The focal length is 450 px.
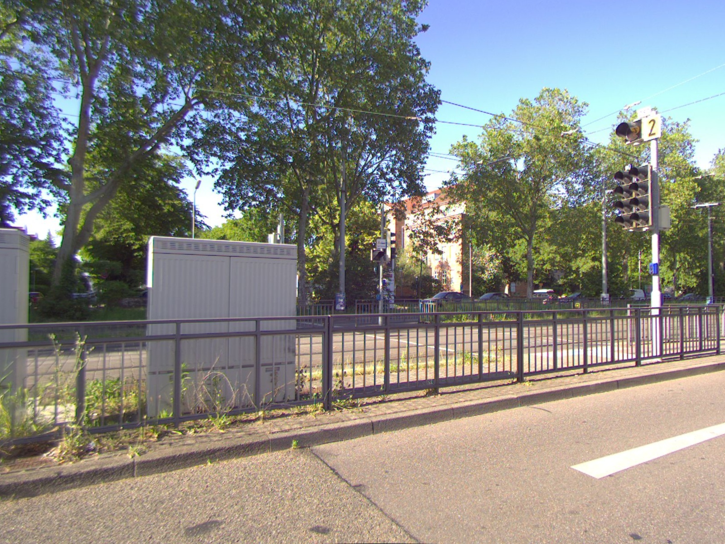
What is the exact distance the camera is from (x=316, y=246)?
135 feet

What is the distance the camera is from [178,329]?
4267 mm

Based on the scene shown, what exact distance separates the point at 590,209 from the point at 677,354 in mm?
39211

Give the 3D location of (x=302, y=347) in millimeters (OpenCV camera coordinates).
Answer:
(-1274, 1545, 9581)

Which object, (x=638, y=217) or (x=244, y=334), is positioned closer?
(x=244, y=334)

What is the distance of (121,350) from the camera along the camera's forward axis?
9.38m

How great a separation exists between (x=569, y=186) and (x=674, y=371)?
103 ft

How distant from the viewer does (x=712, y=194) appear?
44.8 meters

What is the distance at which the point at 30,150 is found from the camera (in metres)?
22.3

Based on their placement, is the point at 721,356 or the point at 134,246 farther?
the point at 134,246

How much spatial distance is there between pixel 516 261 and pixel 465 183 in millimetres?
28348

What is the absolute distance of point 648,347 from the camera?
7.82 meters

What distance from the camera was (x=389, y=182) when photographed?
27193 millimetres

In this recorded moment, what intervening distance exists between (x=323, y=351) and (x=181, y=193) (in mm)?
37685

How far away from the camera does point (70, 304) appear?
17627 millimetres

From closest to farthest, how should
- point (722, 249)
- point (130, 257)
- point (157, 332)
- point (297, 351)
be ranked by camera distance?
point (157, 332) → point (297, 351) → point (130, 257) → point (722, 249)

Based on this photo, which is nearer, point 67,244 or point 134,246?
point 67,244

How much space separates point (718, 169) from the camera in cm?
4933

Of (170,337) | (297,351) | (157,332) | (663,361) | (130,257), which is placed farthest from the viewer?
(130,257)

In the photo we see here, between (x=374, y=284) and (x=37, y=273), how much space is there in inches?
2751

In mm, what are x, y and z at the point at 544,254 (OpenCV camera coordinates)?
(23458, -2197, 56418)

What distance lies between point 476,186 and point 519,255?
29.9m

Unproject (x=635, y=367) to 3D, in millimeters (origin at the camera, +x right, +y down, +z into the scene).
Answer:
(4271, 1431, 6746)
